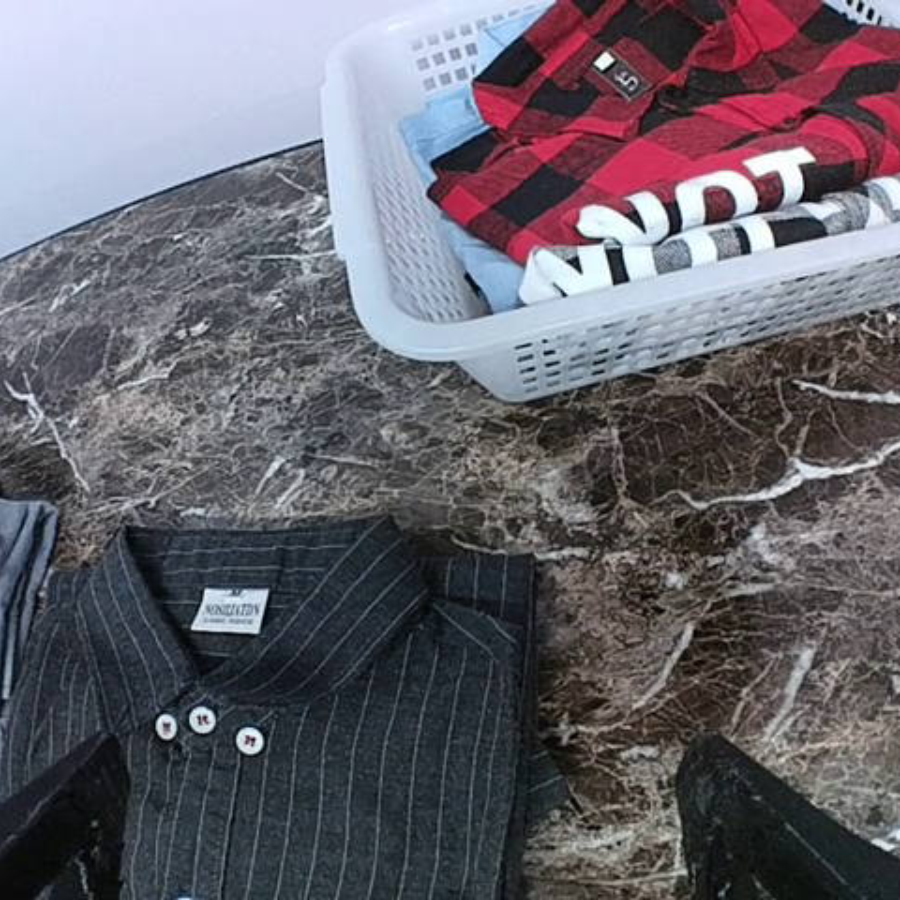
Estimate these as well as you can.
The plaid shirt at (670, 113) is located 31.8 centimetres from the end effector's fingertips.
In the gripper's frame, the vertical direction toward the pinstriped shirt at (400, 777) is down.
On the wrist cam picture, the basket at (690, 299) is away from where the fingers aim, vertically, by 5.0 centimetres up.
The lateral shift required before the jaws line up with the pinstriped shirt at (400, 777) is 0.1 centimetres to the left.
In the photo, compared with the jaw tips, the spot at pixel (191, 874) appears lower.
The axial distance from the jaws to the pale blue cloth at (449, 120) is 34.5 centimetres.
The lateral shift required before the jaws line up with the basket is 9.2 centimetres to the right.
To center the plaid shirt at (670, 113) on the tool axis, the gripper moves 13.5 centimetres to the right and 12.3 centimetres up.
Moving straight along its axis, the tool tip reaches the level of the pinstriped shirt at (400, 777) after 8.5 centimetres.
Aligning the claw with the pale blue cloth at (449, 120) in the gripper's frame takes 2.7 centimetres to the right and 11.5 centimetres up.
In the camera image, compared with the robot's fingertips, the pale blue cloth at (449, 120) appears higher.
